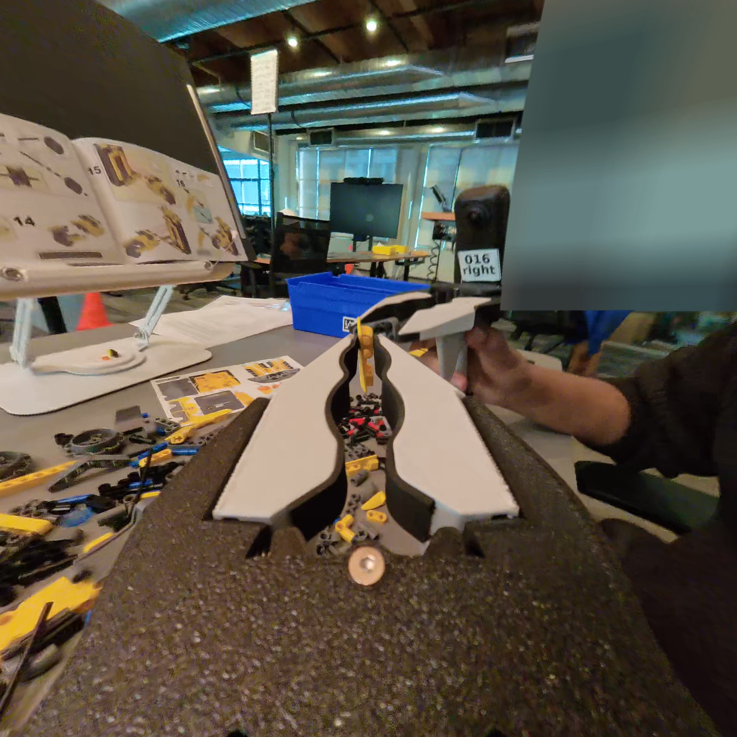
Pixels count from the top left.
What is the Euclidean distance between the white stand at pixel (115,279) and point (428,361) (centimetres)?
33.9 centimetres.

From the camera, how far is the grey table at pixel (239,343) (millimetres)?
554 millimetres.

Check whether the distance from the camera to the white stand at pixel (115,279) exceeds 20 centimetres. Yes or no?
Yes.

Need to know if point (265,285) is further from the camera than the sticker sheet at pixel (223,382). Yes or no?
Yes.

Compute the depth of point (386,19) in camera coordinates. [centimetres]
347.6 centimetres.

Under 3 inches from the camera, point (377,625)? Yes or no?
Yes.

